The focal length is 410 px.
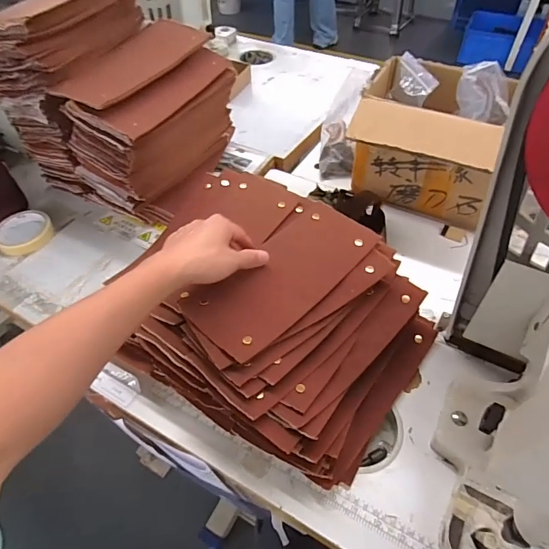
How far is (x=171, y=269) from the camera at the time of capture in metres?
0.399

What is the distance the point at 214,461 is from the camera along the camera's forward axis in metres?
0.468

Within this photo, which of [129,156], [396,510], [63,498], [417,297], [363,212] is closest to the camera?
[396,510]

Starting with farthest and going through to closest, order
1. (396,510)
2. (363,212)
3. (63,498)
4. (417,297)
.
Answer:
(63,498) → (363,212) → (417,297) → (396,510)

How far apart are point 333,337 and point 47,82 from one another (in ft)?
1.735

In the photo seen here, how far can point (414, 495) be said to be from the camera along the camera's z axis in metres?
0.446

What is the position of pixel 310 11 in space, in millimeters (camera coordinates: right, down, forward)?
(203, -1478, 2327)

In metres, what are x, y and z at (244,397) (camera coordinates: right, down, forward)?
(-0.031, 0.127, 0.423)

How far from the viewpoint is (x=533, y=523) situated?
0.280 m

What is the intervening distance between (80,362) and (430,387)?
401 millimetres

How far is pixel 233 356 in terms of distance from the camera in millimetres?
436

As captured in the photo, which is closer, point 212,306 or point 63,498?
point 212,306

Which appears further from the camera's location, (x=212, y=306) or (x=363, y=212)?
(x=363, y=212)

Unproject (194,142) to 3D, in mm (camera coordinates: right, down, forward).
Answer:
(-132, -219, 686)

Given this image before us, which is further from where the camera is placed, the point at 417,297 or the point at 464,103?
the point at 464,103

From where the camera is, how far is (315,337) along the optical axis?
1.575 ft

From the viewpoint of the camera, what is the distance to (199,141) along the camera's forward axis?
2.283 ft

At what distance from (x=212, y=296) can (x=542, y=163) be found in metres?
0.361

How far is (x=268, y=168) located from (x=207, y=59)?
0.219 meters

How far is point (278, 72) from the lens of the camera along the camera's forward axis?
3.360 ft

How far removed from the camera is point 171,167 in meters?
0.662

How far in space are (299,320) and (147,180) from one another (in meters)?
0.331

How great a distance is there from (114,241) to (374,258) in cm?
42.2
